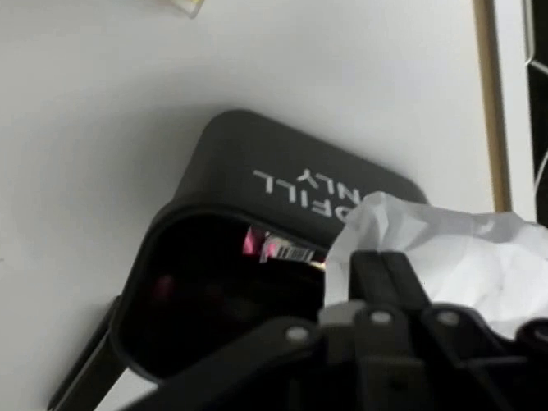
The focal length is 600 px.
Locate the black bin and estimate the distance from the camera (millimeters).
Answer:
[264,153], 356 millimeters

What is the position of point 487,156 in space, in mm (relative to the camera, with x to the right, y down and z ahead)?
(154, -35, 436)

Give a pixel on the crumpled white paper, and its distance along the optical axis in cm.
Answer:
[481,266], 17.4 cm

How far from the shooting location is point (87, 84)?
1.382 feet

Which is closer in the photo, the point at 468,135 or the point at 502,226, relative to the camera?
the point at 502,226

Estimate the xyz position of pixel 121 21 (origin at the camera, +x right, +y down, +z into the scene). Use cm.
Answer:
(-10.0, -12.0, 39.9)

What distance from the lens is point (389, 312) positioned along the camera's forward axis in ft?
0.43

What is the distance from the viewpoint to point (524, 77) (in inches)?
16.14

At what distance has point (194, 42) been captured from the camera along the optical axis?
0.40 metres

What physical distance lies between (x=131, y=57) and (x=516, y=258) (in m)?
0.31

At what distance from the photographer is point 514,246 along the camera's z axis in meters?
0.18

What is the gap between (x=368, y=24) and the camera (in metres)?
0.39

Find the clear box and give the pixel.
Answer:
(189,4)

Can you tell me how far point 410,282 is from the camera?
5.78 inches

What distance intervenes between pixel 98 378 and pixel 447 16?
42.4cm

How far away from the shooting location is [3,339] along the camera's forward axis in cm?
55.2

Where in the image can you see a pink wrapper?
(253, 239)

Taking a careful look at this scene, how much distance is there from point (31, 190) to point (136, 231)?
0.09 metres

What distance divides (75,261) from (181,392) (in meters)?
0.43

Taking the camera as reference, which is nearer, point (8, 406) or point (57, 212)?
point (57, 212)

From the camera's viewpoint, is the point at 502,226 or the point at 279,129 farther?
the point at 279,129
